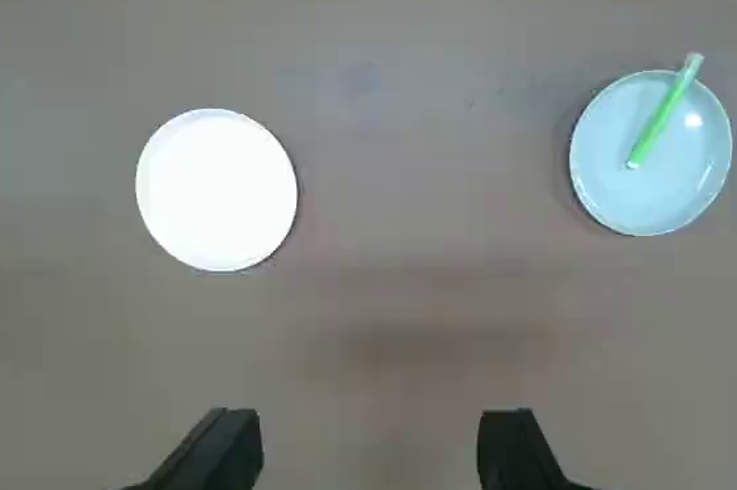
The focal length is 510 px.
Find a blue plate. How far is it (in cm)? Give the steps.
Location: (651, 191)
Edge pixels: (570, 179), (730, 127)
Span in the image = √((730 - 570)² + (179 - 127)²) = 168 px
True span ≈ 18.9 cm
Depth = focal length · true span / span in the image = 510 · 18.9 / 168 = 57.4 cm
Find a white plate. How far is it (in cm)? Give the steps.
Location: (219, 189)
Edge pixels: (135, 190), (297, 190)
Span in the image = 297 - 135 = 162 px
True span ≈ 18.6 cm
Depth = focal length · true span / span in the image = 510 · 18.6 / 162 = 58.6 cm
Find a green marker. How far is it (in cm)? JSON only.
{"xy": [664, 113], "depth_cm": 56.4}
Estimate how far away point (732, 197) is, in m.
0.60
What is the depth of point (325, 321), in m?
0.62
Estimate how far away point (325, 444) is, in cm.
64.8
